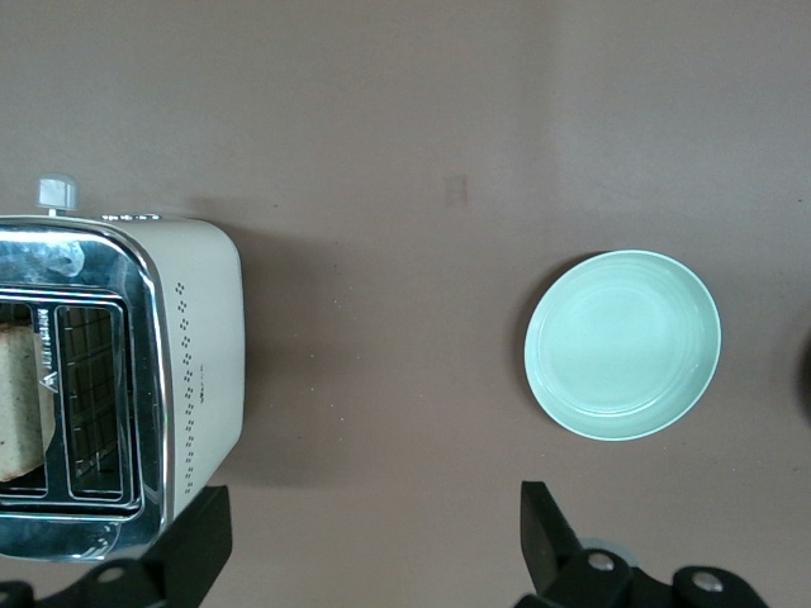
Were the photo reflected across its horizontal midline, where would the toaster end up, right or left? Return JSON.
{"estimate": "left"}

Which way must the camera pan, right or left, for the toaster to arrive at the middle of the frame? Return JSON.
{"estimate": "left"}

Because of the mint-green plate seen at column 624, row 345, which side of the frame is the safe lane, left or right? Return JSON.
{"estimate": "left"}

